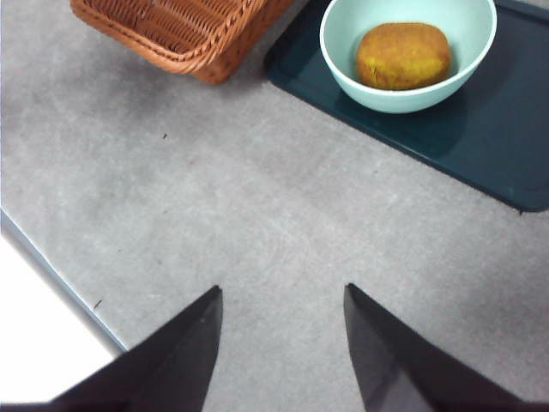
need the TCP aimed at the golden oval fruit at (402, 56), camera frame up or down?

up

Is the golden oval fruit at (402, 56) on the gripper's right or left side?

right

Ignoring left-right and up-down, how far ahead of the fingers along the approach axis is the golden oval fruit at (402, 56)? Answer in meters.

0.197

